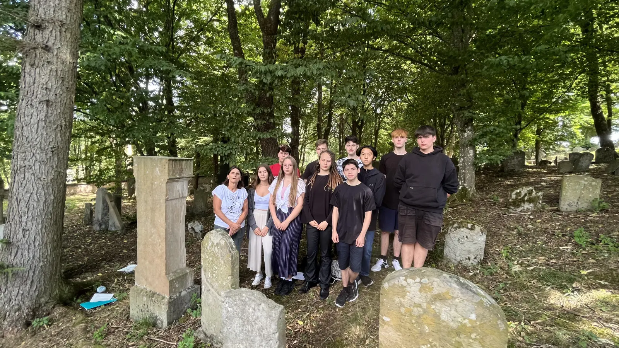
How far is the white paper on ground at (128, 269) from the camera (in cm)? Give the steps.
Opposite edges: (117, 270), (134, 269)
Physical size ≈ 28.6 cm
Size in the image = sqrt((134 - 117)^2 + (270 - 269)^2) = 17 px
Focal length ≈ 270 px
Distance from the camera = focal length * physical size / size in the image = 270 * 28.6 / 17 = 454.2 cm
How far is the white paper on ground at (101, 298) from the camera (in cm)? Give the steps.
Opposite edges: (91, 298), (113, 295)
Physical size ≈ 30.0 cm
Size in the image = sqrt((113 - 91)^2 + (298 - 295)^2) = 22 px
Distance from the camera = focal length * physical size / size in the image = 270 * 30.0 / 22 = 368.2 cm
